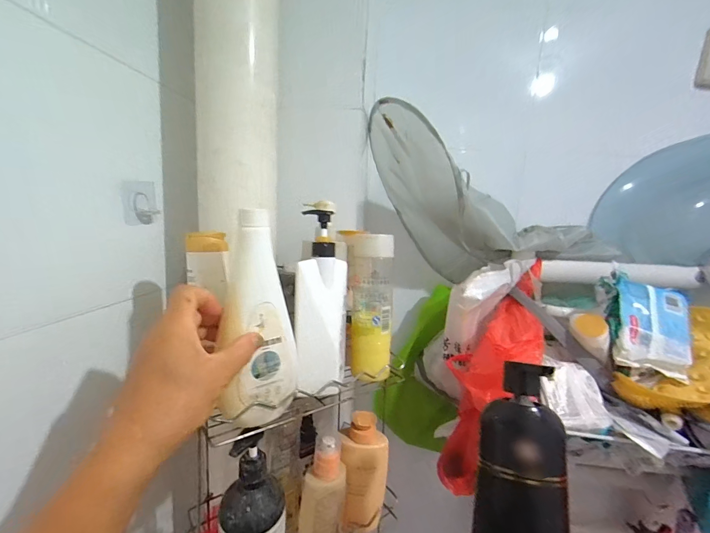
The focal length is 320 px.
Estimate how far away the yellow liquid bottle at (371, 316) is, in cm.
46.0
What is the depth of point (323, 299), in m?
0.370
